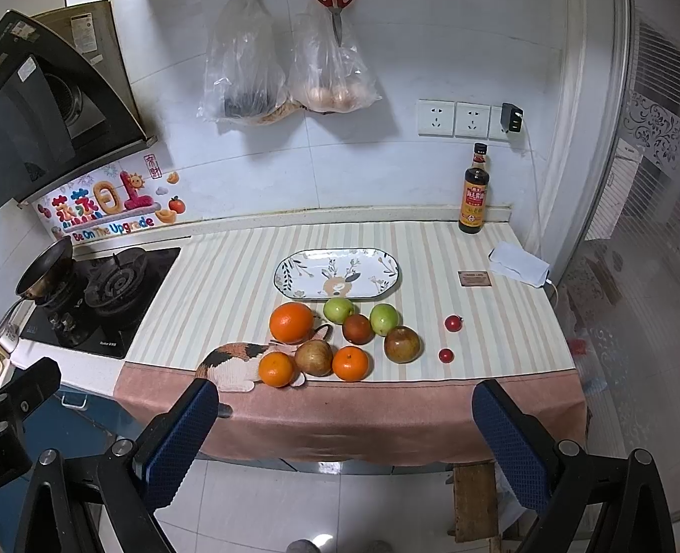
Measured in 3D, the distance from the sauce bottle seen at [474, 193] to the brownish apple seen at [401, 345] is 0.445 meters.
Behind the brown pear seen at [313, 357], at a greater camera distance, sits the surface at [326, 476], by 0.536 meters.
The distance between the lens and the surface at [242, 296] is 0.709 meters.
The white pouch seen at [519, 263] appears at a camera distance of 0.674 meters.
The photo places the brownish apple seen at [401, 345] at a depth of 0.521 meters.
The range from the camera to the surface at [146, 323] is 0.677 meters.
